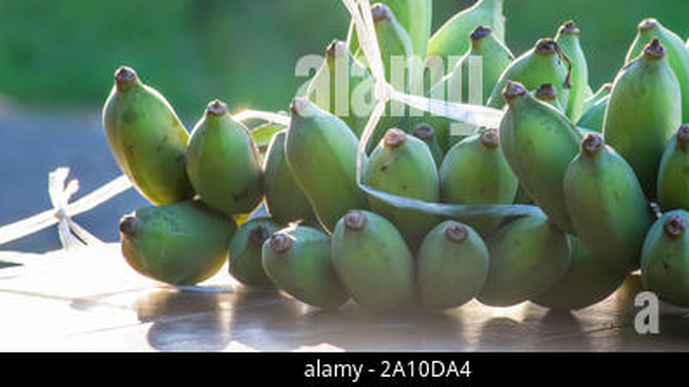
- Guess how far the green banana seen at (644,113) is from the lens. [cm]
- 119.6 centimetres.
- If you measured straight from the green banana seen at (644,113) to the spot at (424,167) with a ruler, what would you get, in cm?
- Estimated: 14.4 centimetres.
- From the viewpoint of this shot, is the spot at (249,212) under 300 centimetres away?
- Yes
